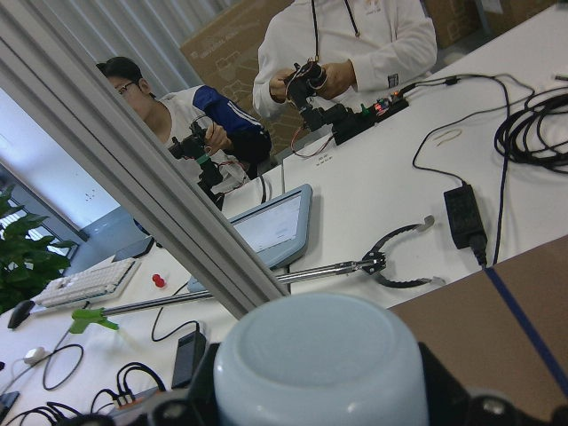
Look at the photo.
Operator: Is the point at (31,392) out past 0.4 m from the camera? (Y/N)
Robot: Y
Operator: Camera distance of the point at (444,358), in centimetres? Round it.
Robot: 38
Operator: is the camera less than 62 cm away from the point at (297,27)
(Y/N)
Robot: N
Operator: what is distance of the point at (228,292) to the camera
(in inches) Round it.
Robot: 17
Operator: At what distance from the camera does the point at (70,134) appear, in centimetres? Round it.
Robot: 33
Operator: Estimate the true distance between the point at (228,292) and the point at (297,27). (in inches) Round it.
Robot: 46
